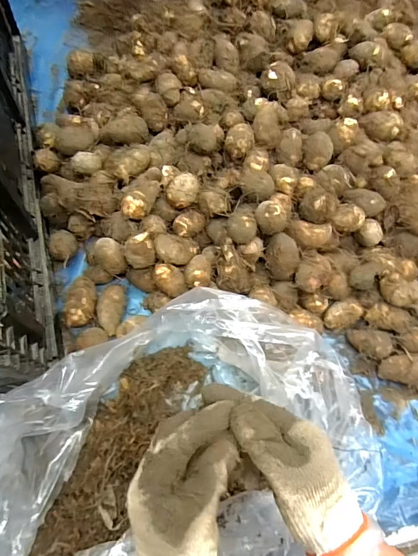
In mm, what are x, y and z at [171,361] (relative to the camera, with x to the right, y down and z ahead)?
(-46, 105, 459)

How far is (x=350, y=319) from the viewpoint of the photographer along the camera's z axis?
0.470 meters

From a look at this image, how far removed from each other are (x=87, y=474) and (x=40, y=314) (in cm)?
19.0

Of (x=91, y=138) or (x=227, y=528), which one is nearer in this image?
(x=227, y=528)

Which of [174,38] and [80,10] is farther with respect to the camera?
[80,10]

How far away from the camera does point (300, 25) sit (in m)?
0.547

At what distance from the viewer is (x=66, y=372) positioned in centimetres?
35.6

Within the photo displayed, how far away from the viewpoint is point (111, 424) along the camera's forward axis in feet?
1.350

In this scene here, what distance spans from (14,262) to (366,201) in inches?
16.85

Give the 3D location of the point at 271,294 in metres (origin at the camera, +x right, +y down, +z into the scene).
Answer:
(0.078, 0.020, 0.456)

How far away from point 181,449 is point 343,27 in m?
0.645

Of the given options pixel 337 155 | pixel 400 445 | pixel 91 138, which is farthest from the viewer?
pixel 91 138

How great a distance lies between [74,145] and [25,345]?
0.967 feet

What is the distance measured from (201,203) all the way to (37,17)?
53.0 cm

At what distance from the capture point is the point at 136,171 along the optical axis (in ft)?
1.573

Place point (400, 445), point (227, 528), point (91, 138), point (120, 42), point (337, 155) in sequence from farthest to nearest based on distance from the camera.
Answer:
point (120, 42) > point (91, 138) > point (337, 155) > point (400, 445) > point (227, 528)

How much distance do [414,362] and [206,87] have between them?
46.8 cm

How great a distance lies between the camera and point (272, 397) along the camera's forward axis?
41.0 cm

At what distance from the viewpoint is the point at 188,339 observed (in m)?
0.476

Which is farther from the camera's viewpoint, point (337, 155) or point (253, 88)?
point (253, 88)

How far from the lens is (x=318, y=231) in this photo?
1.484ft

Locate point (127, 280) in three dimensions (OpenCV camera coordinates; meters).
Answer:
(-0.113, 0.004, 0.506)

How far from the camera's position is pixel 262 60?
565 millimetres
